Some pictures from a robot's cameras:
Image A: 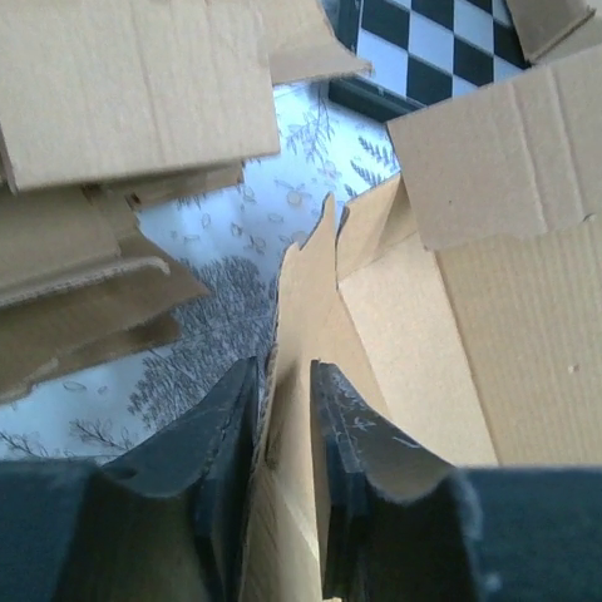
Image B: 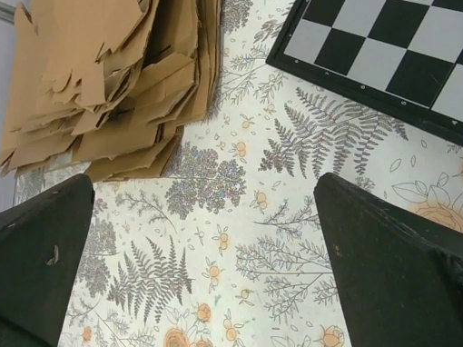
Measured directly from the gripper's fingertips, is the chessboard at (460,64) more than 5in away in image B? yes
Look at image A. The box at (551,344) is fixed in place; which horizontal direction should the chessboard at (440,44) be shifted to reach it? right
